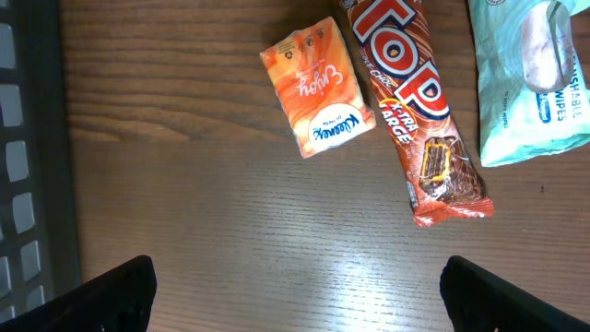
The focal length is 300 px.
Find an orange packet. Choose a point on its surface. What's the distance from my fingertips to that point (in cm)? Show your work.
Where the fingertips would meet: at (294, 272), depth ~ 9.5 cm
Orange packet: at (308, 65), depth ~ 18.3 cm
Ahead = object depth - fingertip depth = 18.3 - 9.5 = 8.8 cm
Right of the fingertips ~ 0.8 cm
Down from the fingertips ~ -9.6 cm
Straight-line distance = sqrt(ahead**2 + right**2 + down**2) = sqrt(8.8**2 + 0.8**2 + (-9.6)**2) = 13.0 cm
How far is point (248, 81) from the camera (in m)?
0.218
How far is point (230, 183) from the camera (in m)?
0.235
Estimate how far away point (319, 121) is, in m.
0.185
